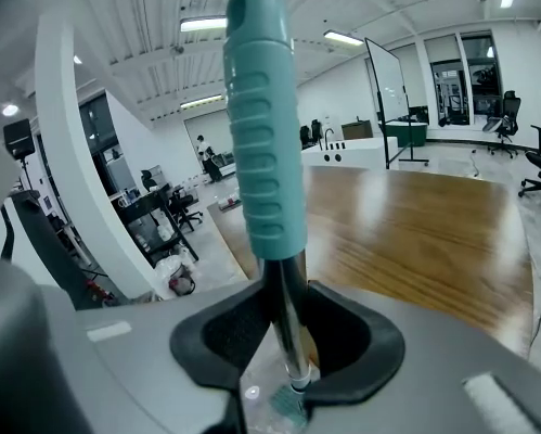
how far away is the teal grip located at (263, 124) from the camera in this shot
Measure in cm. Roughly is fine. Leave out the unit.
6
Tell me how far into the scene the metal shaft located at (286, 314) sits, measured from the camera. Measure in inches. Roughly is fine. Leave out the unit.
4
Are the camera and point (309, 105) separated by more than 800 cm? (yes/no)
no
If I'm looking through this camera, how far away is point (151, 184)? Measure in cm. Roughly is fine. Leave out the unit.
244
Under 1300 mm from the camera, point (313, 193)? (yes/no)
yes
